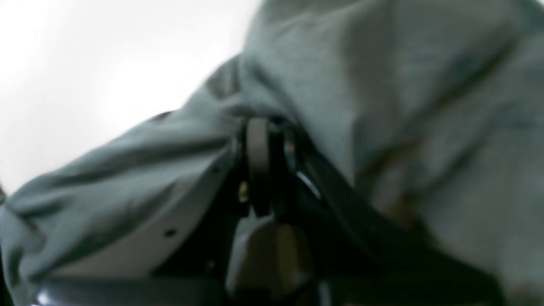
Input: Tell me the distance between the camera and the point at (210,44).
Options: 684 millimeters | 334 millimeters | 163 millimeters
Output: 163 millimeters
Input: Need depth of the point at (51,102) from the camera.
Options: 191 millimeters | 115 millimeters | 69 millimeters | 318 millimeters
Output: 191 millimeters
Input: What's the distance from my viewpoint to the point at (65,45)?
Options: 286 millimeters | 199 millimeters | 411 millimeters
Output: 199 millimeters
